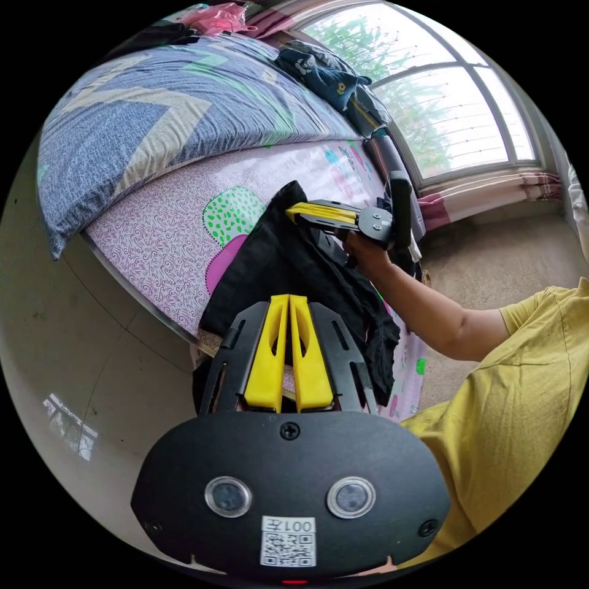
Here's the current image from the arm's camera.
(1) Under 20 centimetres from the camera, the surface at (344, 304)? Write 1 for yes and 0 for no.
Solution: 0
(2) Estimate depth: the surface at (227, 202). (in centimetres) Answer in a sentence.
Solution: Along the camera's viewing axis, the surface at (227, 202) is 23 centimetres out.
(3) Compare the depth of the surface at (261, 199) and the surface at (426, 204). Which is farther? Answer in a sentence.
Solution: Given the surface at (261, 199) and the surface at (426, 204), the farther one from the lens is the surface at (426, 204).
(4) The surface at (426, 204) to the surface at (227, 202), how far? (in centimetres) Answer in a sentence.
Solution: A string stretched from the surface at (426, 204) to the surface at (227, 202) would measure 194 centimetres.
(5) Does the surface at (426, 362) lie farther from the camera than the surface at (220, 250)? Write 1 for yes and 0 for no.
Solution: 1
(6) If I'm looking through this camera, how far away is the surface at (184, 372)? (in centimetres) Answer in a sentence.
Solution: The range from the camera to the surface at (184, 372) is 71 centimetres.
